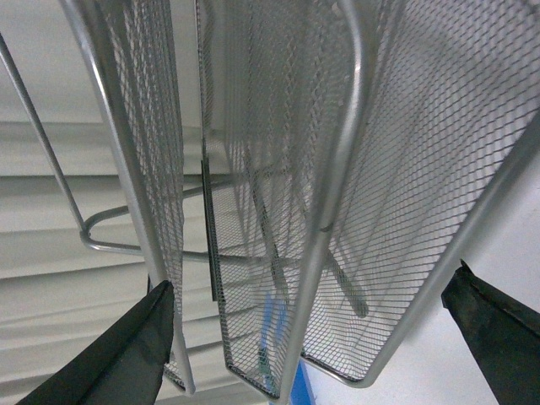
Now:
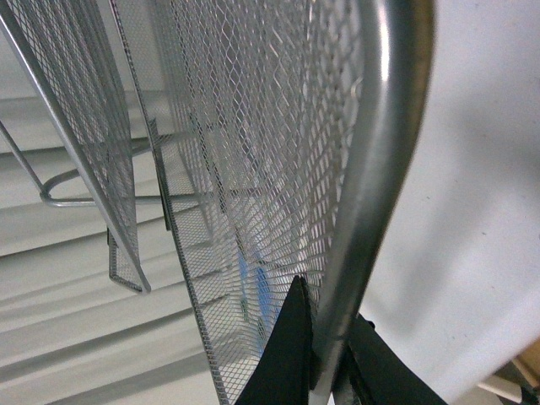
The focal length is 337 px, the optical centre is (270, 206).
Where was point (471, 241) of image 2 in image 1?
out of view
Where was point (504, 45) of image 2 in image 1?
out of view
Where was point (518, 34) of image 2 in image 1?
out of view
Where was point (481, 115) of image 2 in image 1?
out of view
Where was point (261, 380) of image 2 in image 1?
on the gripper
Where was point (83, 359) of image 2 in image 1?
hidden
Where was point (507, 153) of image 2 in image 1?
out of view
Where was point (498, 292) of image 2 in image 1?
out of view
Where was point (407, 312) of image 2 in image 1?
out of view
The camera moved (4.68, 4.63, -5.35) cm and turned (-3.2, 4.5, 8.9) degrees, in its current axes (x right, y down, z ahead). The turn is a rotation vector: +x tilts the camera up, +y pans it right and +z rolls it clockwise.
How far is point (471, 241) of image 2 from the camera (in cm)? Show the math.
Same point in image 1: out of view, so can't triangulate
Depth ≈ 14.3 cm
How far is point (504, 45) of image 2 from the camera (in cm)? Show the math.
Same point in image 1: out of view, so can't triangulate
Depth ≈ 11.1 cm
